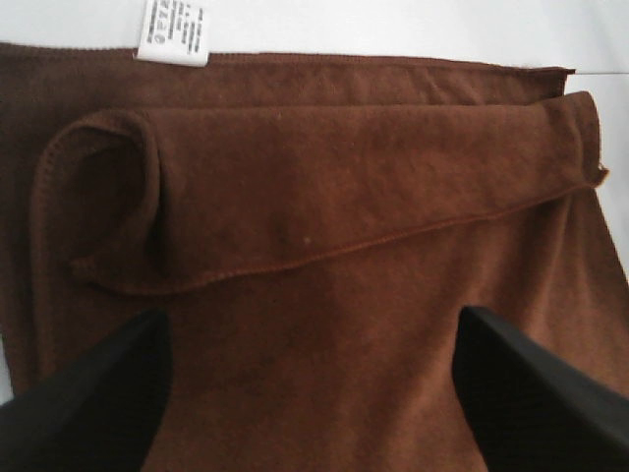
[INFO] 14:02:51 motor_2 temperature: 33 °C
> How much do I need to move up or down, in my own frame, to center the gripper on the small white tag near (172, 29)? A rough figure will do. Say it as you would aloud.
Up: seven centimetres.
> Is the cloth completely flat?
No, part of it is folded over.
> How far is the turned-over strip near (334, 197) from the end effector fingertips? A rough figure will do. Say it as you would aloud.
Eleven centimetres.
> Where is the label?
The label is at the far edge of the brown cloth.
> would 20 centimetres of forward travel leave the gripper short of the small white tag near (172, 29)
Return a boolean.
False
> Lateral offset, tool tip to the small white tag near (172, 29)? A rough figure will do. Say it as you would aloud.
Left: five centimetres.
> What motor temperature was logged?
The logged temperature of motor_2 was 33 °C.
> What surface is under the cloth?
A plain white surface.
